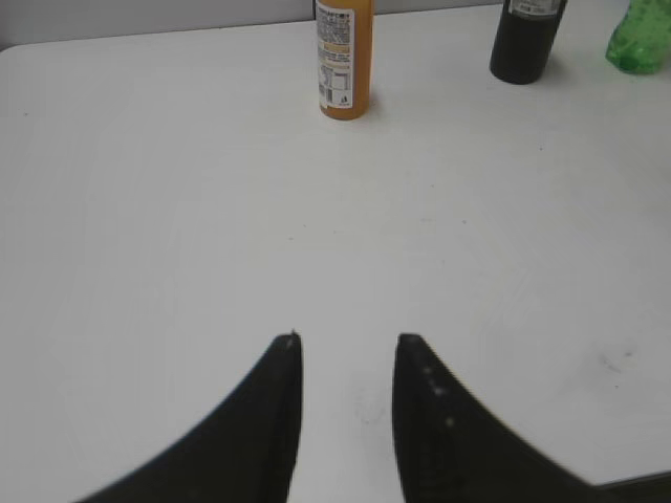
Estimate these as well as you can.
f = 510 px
Measure how far point 625,381 and point 565,23 are from each other. Use millimeters.
476 millimetres
point 330,469 or point 412,160 nearer to camera
point 330,469
Is point 437,93 more in the foreground than point 625,381? True or false?
false
Determine whether point 565,23 is positioned farther from the camera than point 461,394. True or false?
true
How far is it from point 437,93 over to point 412,160? Use millimeters.
112 millimetres
Estimate how far from the lens point 122,244 is. Use millimeters.
422 millimetres
